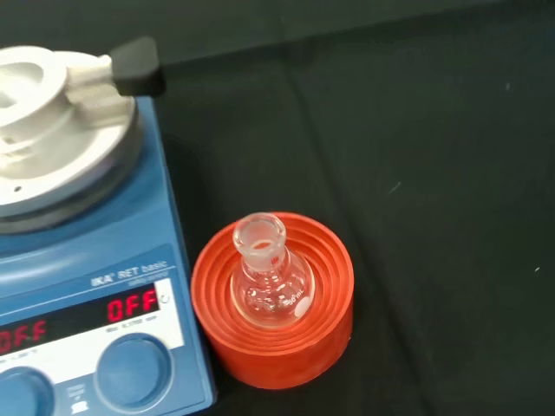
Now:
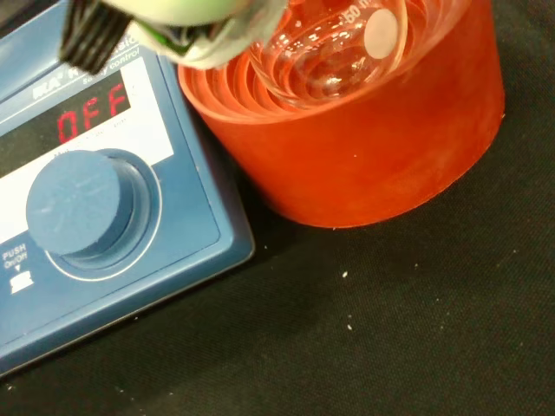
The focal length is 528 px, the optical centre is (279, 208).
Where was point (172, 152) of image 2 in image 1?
[183, 344]
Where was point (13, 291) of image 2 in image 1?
[73, 412]
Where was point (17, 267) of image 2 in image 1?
[78, 397]
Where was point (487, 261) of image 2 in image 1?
out of view
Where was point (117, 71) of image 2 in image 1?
[152, 283]
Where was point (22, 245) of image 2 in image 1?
[82, 384]
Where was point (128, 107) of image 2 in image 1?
[158, 309]
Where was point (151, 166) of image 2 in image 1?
[169, 350]
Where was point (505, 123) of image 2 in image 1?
[350, 341]
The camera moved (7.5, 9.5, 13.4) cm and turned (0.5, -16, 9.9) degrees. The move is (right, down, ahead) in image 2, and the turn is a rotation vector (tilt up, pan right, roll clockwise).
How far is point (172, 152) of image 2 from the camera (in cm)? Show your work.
Same point in image 1: (183, 344)
Lens distortion: small
With the camera's turn undone = (183, 344) rotated by (-0.5, 16, -9.9) degrees = (356, 350)
Disparity in y = 350 - 152 = 198 px
Pixels from centre = 350 - 208 = 142 px
Depth = (focal length * move down - pixels from centre * move ahead) / disparity = (528 * 9.5 - 142 * 13.4) / 198 = (5016 - 1902.8) / 198 = 3113.2 / 198 = 15.7 cm
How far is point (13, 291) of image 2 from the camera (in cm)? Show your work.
Same point in image 1: (73, 412)
Lens distortion: small
With the camera's turn undone = (73, 412) rotated by (-0.5, 16, -9.9) degrees = (264, 424)
Disparity in x = 264 - 13 = 251 px
Pixels from centre = 264 - 279 = -15 px
Depth = (focal length * move right - pixels from centre * move ahead) / disparity = (528 * 7.5 - (-15) * 13.4) / 251 = (3960 - (-201)) / 251 = 4161 / 251 = 16.6 cm
